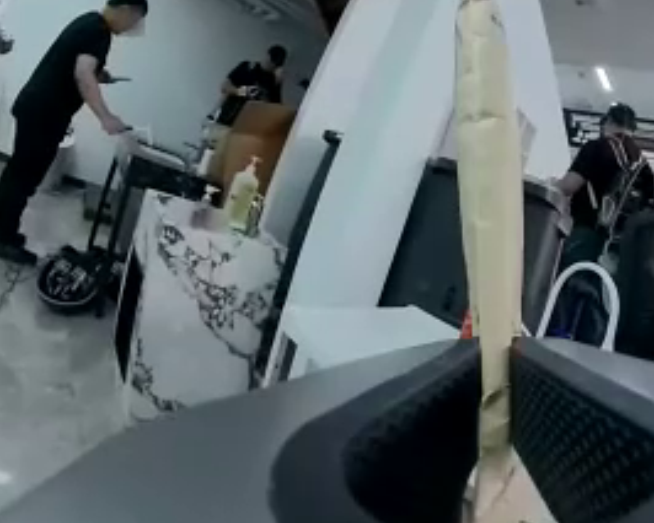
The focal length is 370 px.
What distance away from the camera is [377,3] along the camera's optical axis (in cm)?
181.5

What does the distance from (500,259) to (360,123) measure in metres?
1.197

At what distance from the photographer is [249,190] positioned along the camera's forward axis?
161.9 centimetres

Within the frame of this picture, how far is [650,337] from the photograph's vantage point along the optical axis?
789mm

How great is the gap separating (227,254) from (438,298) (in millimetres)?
724

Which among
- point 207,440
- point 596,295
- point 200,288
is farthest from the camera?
point 200,288

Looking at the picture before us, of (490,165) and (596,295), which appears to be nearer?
(490,165)

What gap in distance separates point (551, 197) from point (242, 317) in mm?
1184

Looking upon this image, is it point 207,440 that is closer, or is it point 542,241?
point 207,440

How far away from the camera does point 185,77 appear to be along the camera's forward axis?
3690mm

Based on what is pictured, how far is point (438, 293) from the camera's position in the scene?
128.0cm

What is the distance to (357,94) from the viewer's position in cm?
199.0

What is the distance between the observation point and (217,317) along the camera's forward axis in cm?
142.8

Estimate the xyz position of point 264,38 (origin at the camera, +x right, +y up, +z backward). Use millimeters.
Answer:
(-859, 2368, -3846)

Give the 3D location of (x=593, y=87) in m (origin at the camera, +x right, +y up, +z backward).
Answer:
(4.470, 2.979, -4.750)

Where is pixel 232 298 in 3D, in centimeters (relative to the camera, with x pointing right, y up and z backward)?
(-33.2, -13.1, -142.3)

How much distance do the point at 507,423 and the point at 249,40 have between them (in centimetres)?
449.6

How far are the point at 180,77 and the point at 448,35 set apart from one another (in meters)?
3.372

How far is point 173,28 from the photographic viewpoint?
3.428m

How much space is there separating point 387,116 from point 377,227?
372 millimetres

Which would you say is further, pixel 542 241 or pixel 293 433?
pixel 542 241

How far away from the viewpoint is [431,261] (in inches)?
51.23

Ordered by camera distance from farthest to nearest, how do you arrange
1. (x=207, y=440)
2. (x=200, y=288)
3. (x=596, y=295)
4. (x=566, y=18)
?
(x=566, y=18), (x=200, y=288), (x=596, y=295), (x=207, y=440)
